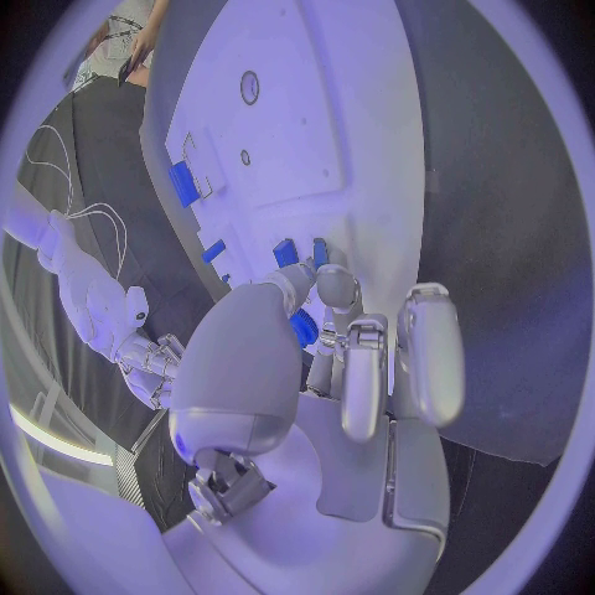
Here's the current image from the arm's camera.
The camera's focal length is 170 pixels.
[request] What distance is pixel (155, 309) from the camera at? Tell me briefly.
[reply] 90.6 cm from the camera.
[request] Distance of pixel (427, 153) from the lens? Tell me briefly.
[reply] Close to 6.5 cm.
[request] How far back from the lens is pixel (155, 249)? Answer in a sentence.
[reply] That's 80.5 cm.
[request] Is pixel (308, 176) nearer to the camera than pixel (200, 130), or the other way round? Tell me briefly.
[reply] Pixel (308, 176), it seems.
